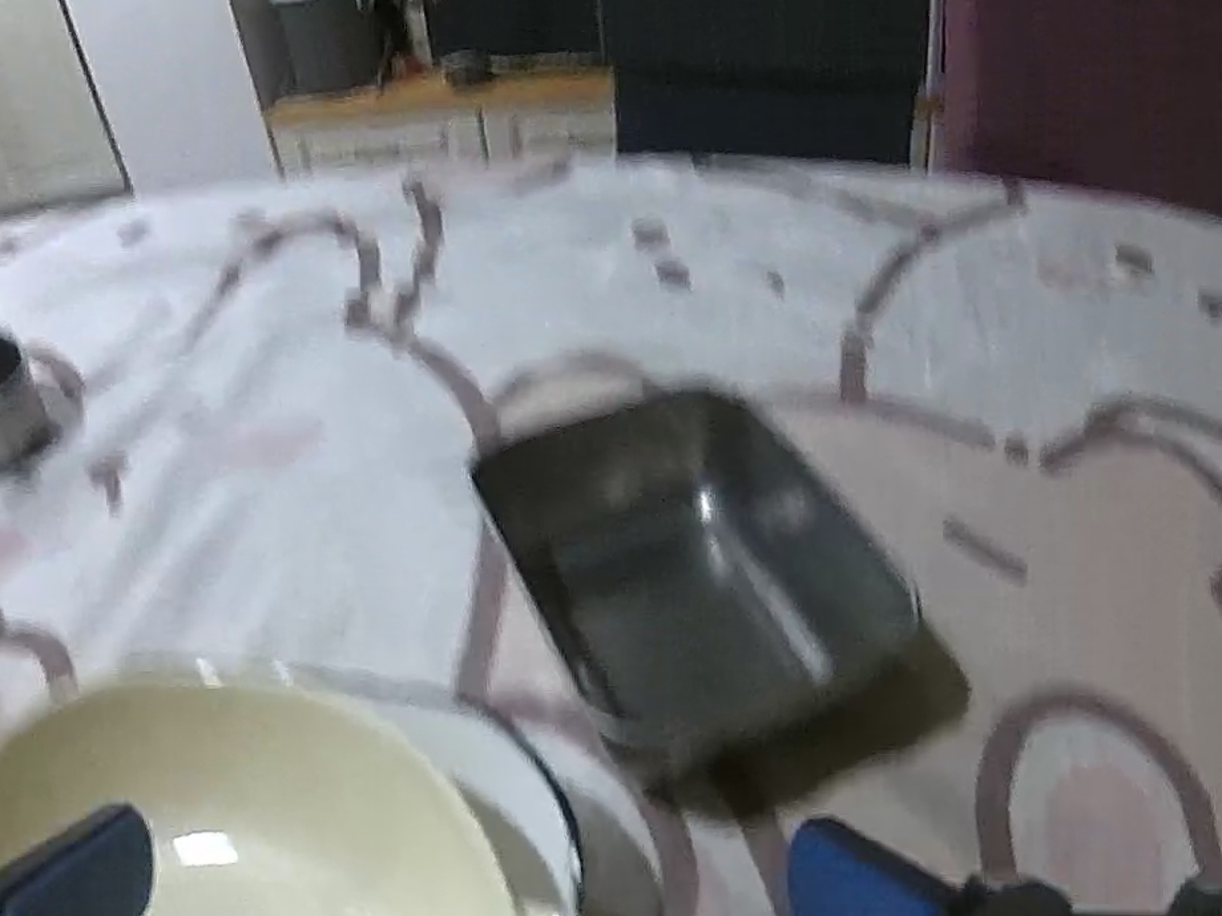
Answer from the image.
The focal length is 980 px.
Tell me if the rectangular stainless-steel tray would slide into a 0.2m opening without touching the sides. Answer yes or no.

yes

